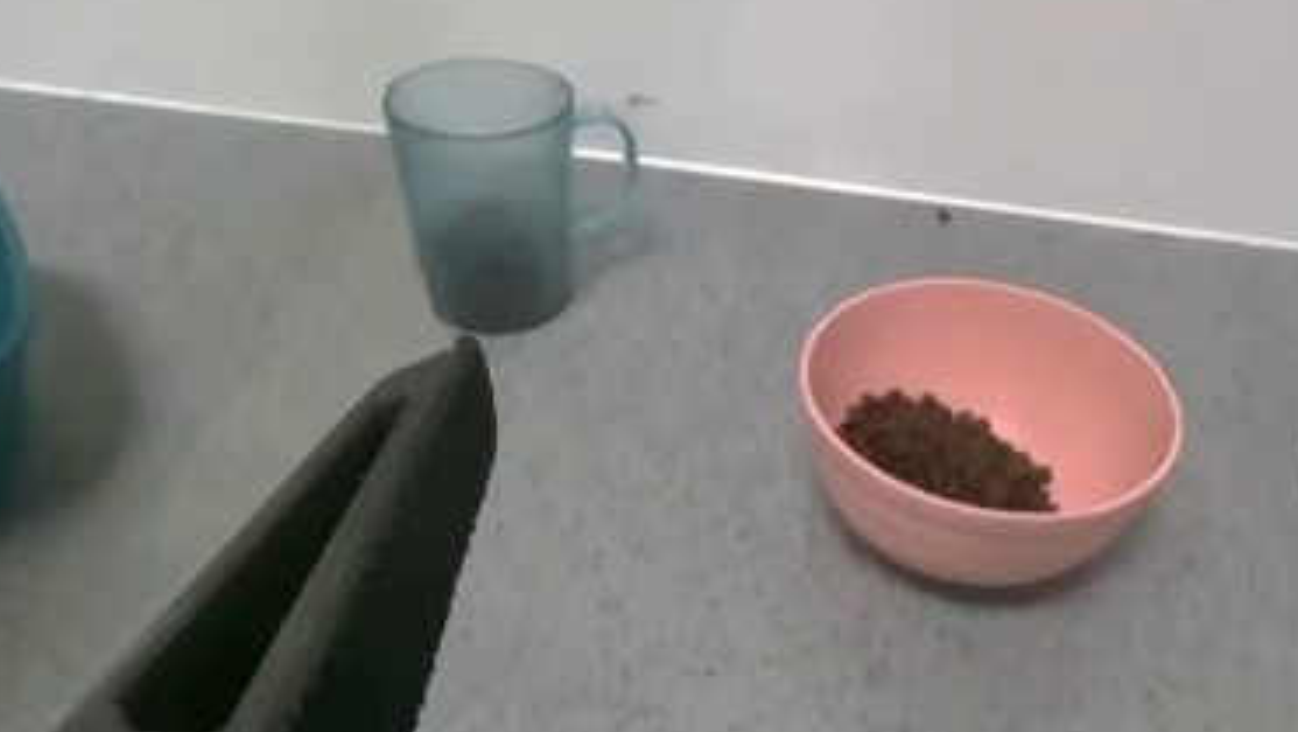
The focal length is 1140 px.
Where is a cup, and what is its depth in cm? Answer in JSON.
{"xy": [481, 194], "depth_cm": 50.6}
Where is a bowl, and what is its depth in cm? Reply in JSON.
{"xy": [1040, 537], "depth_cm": 39.3}
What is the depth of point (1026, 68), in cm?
64.4
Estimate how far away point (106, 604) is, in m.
0.413
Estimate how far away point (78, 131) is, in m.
0.687
